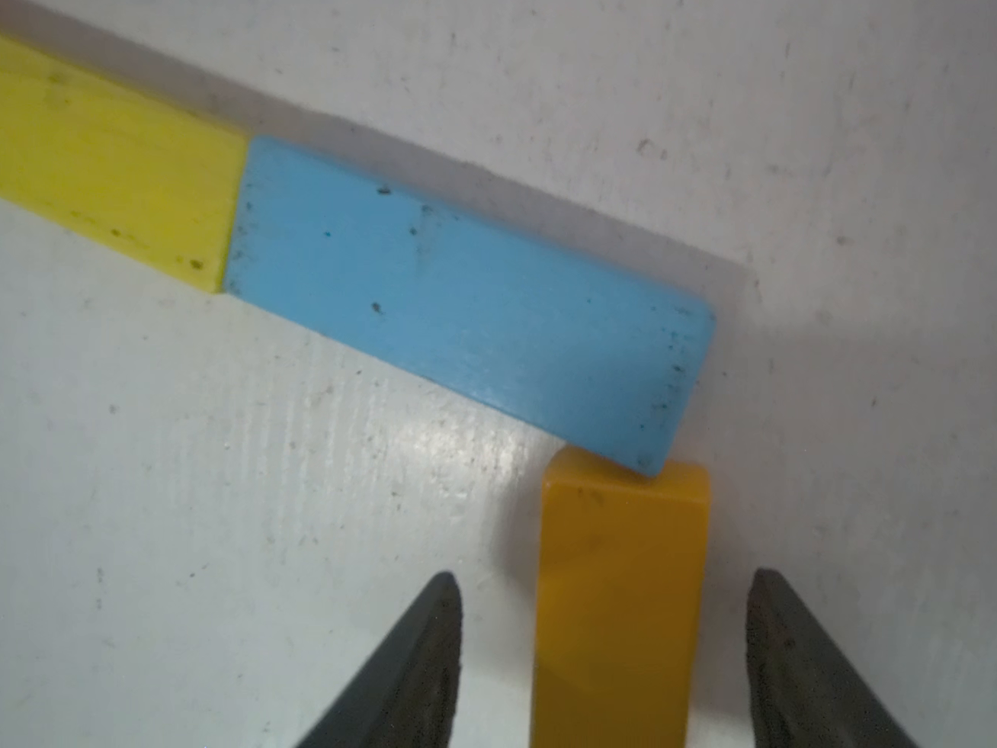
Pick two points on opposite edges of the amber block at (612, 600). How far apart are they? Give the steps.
Physical span ≈ 2.7 cm
Edge pixels: (536, 597), (701, 604)
Span in the image = √((701 − 536)² + (604 − 597)²) = 165 px
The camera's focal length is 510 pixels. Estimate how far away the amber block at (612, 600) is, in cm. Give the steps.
Depth = focal length × physical span ÷ span in the image = 510 × 2.7 ÷ 165 = 8.3 cm
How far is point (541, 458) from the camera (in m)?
0.10
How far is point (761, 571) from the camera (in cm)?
9.1
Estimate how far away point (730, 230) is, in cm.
8.8
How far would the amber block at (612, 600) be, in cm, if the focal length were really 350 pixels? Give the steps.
Depth = focal length × physical span ÷ span in the image = 350 × 2.7 ÷ 165 = 5.7 cm
